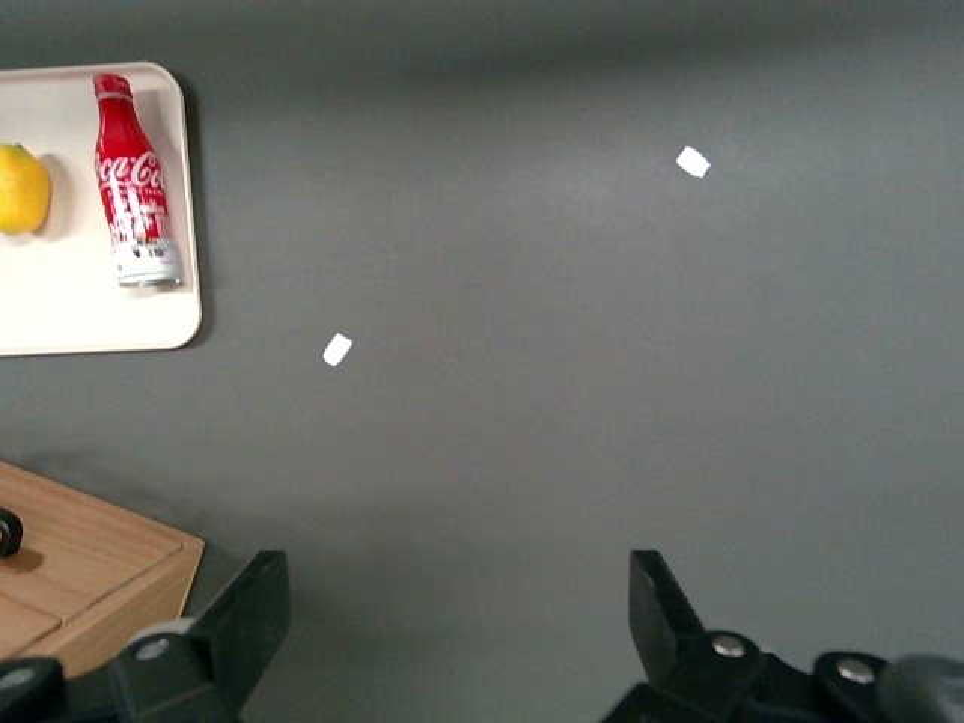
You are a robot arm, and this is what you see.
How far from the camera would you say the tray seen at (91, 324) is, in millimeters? 566 millimeters
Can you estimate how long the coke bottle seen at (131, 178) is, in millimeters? 189 millimeters
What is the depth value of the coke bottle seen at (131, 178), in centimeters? 50.9 centimeters
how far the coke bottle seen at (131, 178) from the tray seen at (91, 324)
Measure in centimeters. 15.8 centimeters
